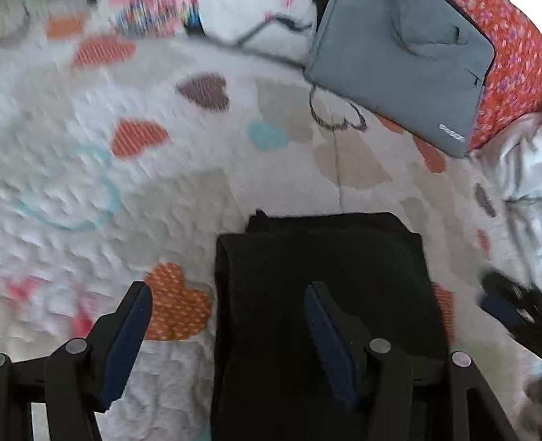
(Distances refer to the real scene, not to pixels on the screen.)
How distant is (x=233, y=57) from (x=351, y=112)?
0.662 feet

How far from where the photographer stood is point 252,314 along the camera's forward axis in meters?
0.15

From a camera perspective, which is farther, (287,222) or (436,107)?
(436,107)

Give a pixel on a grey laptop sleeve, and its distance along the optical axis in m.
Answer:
(398, 62), 0.424 m

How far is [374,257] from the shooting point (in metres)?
0.21

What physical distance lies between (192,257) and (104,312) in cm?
8.0

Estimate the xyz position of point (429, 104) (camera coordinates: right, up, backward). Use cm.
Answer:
(30.2, 20.7, -46.4)

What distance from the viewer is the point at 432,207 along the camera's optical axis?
1.256ft

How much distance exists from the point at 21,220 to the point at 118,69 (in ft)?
0.77

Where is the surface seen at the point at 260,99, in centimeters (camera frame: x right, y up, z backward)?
(-1.1, 15.9, -36.8)

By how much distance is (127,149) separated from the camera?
250mm

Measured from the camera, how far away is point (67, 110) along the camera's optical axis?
241mm

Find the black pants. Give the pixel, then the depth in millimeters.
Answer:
(277, 333), 153 millimeters

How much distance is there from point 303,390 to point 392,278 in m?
0.11

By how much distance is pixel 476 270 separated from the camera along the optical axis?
36.4 centimetres

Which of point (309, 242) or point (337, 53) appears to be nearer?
point (309, 242)

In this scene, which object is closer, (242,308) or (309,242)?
(242,308)

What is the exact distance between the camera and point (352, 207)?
0.31m

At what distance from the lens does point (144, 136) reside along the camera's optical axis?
26.7 cm

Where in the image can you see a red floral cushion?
(518, 47)
